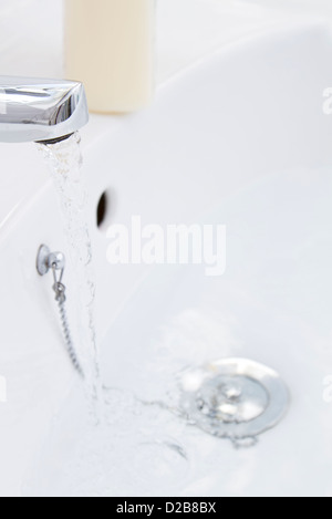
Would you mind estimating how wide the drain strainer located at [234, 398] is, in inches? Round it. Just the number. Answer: 3
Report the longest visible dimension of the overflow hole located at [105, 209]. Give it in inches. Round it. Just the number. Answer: 1
